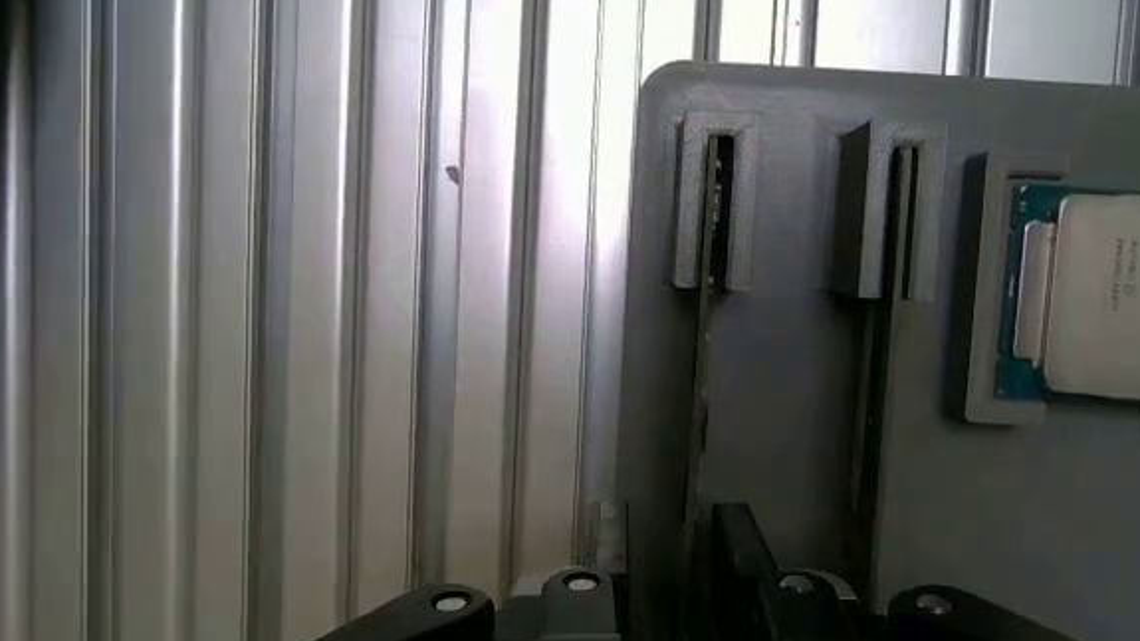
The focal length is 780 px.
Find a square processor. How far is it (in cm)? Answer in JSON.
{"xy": [1125, 282], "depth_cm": 16.0}
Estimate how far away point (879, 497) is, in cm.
16.8
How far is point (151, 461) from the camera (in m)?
0.188
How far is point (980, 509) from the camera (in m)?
0.177
